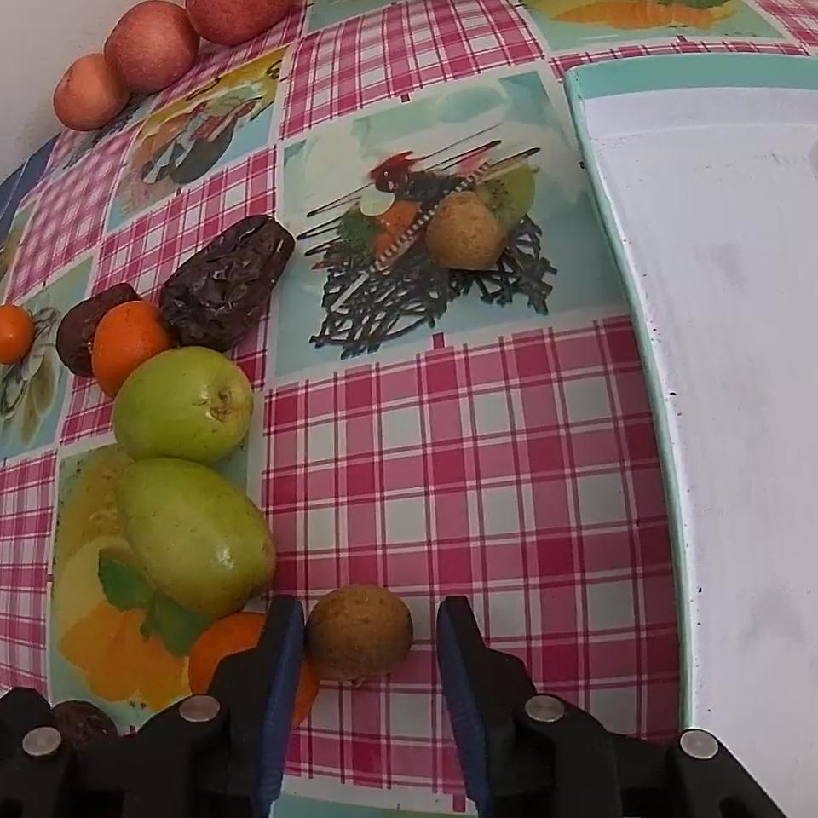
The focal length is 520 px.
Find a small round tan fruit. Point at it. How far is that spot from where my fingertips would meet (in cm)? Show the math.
Where the fingertips would meet: at (370, 621), depth ≈ 12.9 cm
Small round tan fruit: at (360, 636), depth ≈ 12.0 cm
Forward = object depth - fingertip depth = 12.0 - 12.9 = -0.9 cm
Right of the fingertips ≈ -0.2 cm
Down from the fingertips ≈ 0.1 cm
Total distance = √(forward² + right² + down²) = √((-0.9)² + (-0.2)² + 0.1²) = 0.9 cm
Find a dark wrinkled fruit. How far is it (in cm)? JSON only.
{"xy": [214, 301], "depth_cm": 15.8}
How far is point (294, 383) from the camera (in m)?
0.169
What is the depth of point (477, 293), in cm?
14.8
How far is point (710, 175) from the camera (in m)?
0.118
